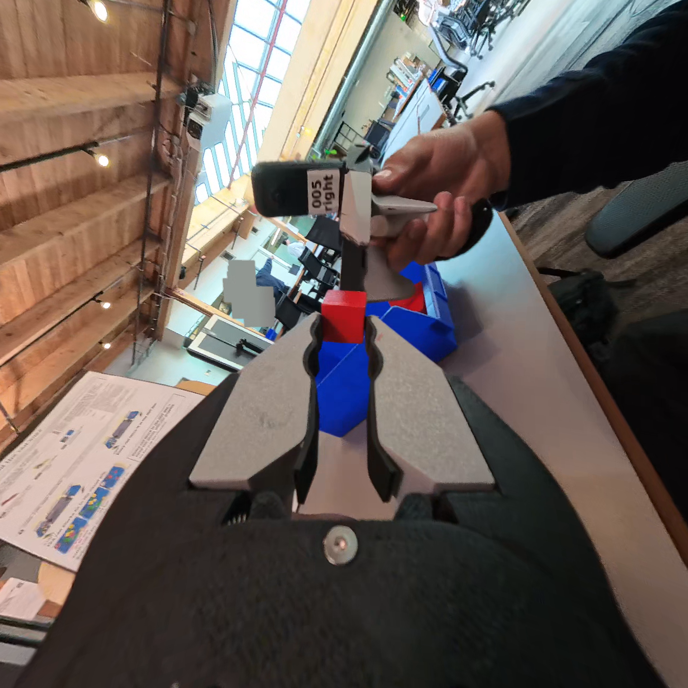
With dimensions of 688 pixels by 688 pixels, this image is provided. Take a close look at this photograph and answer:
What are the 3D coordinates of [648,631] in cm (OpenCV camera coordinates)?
(13.5, 12.7, 12.8)

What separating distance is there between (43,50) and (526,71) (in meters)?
4.221

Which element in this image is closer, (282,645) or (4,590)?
(282,645)

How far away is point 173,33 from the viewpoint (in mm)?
3284

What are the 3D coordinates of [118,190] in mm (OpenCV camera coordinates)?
(-2981, -2034, 3815)

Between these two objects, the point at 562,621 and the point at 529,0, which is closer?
the point at 562,621

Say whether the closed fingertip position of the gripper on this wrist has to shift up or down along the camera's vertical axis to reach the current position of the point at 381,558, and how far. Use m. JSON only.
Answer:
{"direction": "down", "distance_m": 0.050}

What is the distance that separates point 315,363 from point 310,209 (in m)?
0.214

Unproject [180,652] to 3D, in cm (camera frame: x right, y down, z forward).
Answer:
(-2.2, 4.2, 3.9)

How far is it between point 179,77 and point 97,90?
1.364 meters

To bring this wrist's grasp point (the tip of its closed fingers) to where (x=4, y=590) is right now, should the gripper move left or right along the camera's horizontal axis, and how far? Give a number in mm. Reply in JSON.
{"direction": "left", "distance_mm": 3564}

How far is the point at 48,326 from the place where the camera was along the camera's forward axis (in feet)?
11.863

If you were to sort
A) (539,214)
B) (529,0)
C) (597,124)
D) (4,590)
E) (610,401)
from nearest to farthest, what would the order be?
(610,401), (597,124), (539,214), (4,590), (529,0)

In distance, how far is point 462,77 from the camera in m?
3.425

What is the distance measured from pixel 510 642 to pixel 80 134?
458.9cm

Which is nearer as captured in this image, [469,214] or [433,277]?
[469,214]

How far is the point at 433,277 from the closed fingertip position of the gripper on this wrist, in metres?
0.294

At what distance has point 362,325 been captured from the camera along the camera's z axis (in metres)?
0.134

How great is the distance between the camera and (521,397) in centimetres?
24.0

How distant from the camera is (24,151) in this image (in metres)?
2.575

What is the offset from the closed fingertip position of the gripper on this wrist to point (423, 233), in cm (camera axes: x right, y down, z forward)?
(6.2, -7.2, 7.4)

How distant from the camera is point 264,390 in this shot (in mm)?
88

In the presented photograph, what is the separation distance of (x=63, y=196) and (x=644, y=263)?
4.877m

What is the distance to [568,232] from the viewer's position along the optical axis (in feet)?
4.317

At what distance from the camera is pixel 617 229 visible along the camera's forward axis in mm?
322

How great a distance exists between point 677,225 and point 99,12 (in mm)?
3984

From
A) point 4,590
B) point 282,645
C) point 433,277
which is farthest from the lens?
point 4,590
